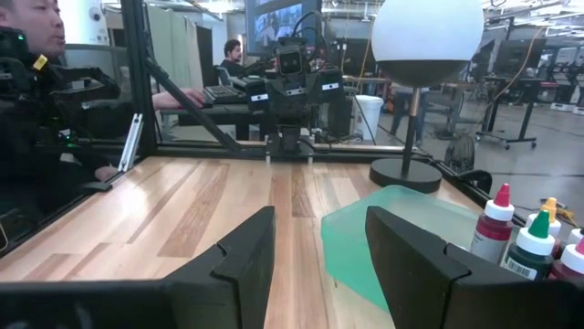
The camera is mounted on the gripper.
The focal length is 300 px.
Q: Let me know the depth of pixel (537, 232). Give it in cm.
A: 27.9 cm
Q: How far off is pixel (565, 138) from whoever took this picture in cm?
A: 440.4 cm
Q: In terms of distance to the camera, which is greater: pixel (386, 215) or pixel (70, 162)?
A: pixel (70, 162)
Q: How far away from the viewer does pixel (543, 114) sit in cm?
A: 447.6 cm
